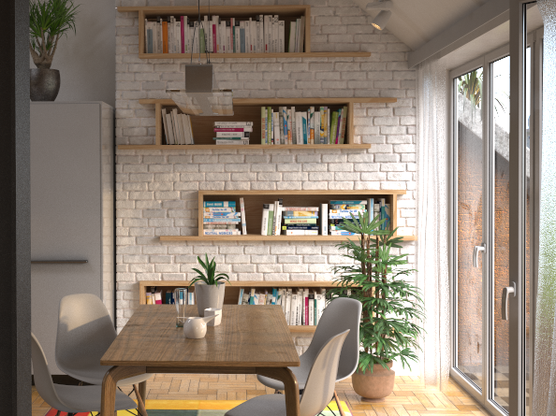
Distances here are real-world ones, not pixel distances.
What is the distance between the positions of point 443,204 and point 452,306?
3.22 feet

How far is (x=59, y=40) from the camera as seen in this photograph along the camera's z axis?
6.36 meters

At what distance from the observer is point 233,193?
20.1ft

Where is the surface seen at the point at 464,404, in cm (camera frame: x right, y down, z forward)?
(120, 127, 554)

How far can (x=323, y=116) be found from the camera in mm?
6226

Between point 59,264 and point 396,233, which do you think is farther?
point 396,233

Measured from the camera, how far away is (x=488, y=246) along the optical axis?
5345 mm

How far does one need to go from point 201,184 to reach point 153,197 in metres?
0.38

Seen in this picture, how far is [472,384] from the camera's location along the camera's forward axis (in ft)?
18.8

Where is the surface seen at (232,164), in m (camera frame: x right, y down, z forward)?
(-0.34, -0.32, 6.18)

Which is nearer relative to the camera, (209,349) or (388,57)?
(209,349)

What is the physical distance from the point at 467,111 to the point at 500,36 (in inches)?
46.7

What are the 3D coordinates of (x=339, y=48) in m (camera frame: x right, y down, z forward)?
(0.45, -1.19, 6.18)

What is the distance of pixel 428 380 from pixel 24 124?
435 cm

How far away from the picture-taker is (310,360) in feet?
15.2

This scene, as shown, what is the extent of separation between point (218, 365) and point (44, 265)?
2727mm

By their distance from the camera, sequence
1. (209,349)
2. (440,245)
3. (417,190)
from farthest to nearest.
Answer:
(417,190), (440,245), (209,349)

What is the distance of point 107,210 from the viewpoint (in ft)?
19.2

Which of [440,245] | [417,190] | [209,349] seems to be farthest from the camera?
[417,190]

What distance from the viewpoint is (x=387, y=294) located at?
5.25 metres

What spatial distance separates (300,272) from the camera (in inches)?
246

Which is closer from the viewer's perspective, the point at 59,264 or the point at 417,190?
the point at 59,264

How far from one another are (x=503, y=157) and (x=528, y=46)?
67.8 inches
